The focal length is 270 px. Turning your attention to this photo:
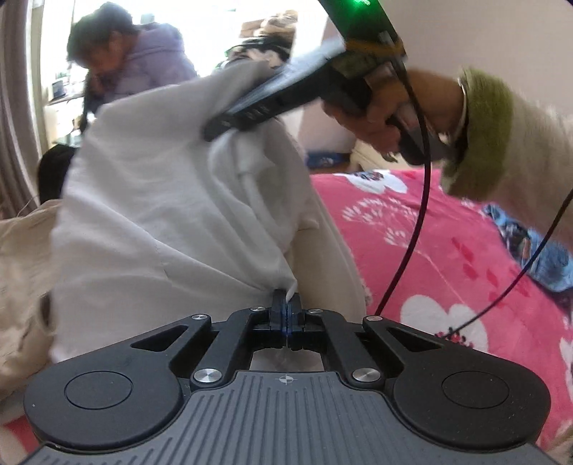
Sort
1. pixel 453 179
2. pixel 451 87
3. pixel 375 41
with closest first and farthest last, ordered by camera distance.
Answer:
1. pixel 375 41
2. pixel 451 87
3. pixel 453 179

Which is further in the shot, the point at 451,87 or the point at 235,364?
the point at 451,87

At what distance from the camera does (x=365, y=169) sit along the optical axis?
163.0 cm

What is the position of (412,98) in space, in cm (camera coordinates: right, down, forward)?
(9.0, -9.9, 16.3)

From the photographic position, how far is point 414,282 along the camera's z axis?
1.299 feet

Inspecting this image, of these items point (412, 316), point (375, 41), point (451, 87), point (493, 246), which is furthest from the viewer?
point (493, 246)

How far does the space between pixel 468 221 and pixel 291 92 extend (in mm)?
724

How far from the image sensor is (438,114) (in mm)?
182

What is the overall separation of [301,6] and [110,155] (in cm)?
169.7

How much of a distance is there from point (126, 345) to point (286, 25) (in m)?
1.83

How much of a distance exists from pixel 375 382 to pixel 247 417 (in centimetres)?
3.1

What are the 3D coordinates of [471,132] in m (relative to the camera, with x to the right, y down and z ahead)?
(0.155, -0.086, 0.176)

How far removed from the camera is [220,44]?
2.18m

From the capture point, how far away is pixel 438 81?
17.1 centimetres

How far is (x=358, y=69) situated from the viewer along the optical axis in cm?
14.4

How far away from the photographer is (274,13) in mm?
1350

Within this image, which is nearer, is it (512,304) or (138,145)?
(138,145)

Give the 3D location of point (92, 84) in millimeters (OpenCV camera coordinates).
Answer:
(-653, -497, 599)

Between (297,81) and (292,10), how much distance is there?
1757 millimetres

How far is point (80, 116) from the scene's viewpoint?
652 mm

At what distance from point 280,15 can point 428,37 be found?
3.284ft

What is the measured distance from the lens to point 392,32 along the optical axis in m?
0.12

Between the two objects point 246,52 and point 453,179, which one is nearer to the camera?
point 453,179
